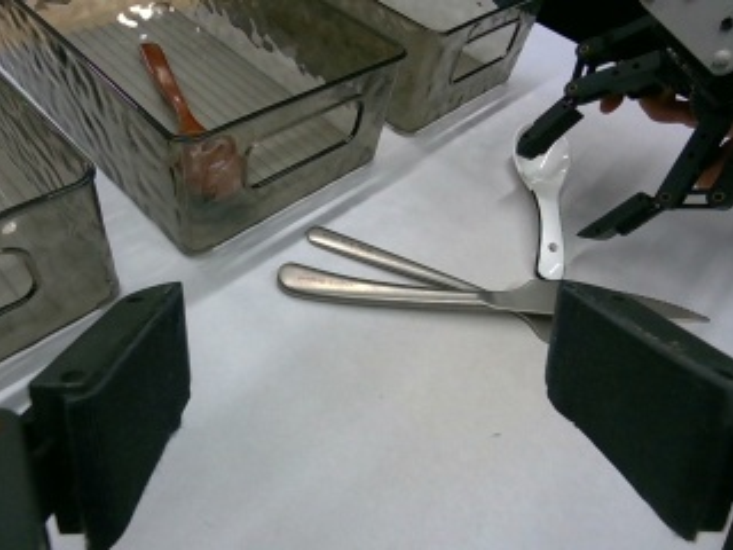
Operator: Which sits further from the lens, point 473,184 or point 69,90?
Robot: point 473,184
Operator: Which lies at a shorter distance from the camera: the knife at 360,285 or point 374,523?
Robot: point 374,523
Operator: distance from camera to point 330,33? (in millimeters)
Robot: 314
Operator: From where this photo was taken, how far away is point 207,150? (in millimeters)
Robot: 210
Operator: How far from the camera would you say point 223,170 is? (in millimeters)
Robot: 227
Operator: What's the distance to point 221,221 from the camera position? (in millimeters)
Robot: 251
